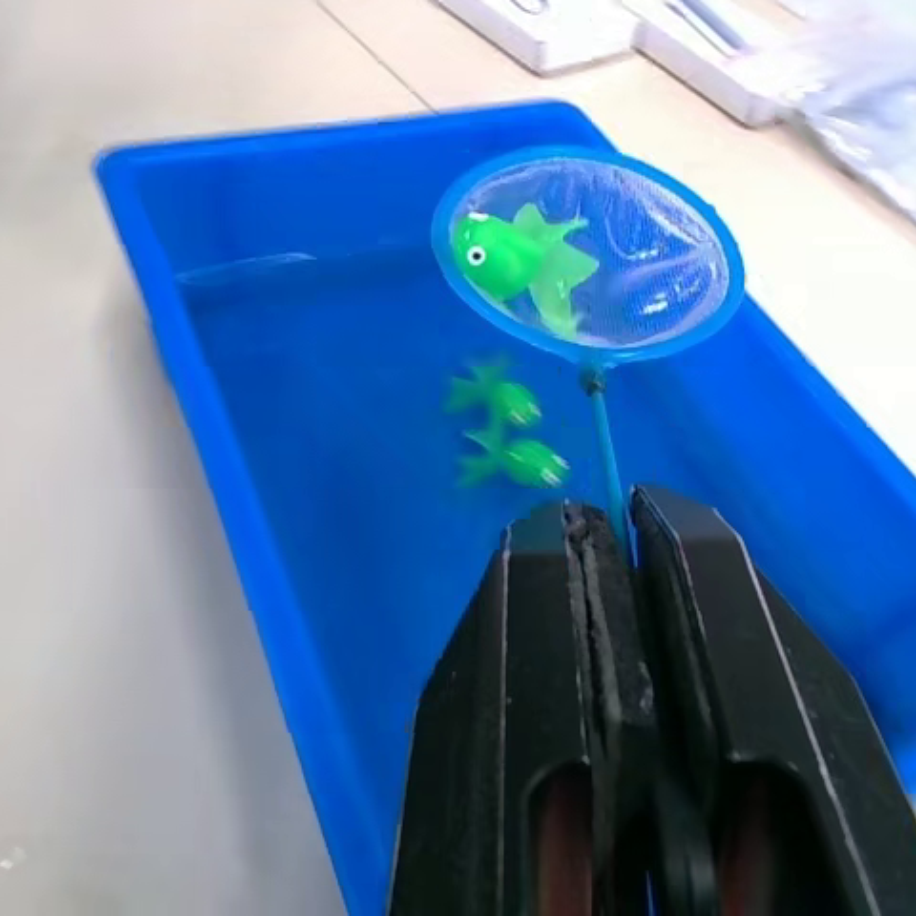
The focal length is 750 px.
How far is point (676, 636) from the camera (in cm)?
6.5
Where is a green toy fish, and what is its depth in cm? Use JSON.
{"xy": [529, 462], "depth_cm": 25.3}
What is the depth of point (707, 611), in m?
0.065
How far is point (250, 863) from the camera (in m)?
0.182
